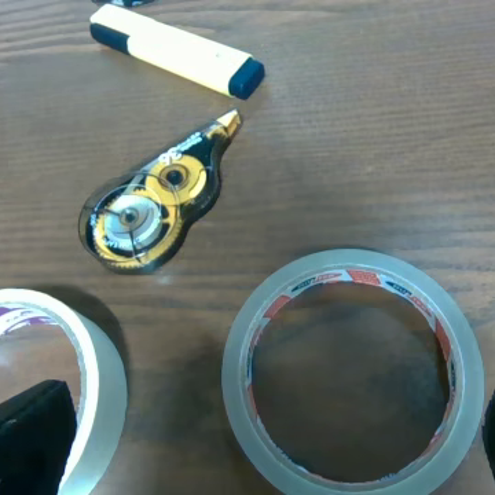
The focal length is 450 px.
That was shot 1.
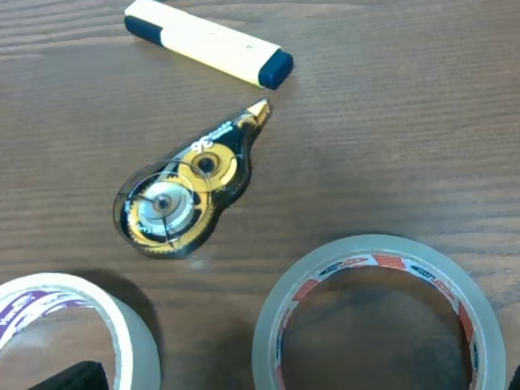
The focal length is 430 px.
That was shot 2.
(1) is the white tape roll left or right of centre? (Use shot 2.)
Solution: Right
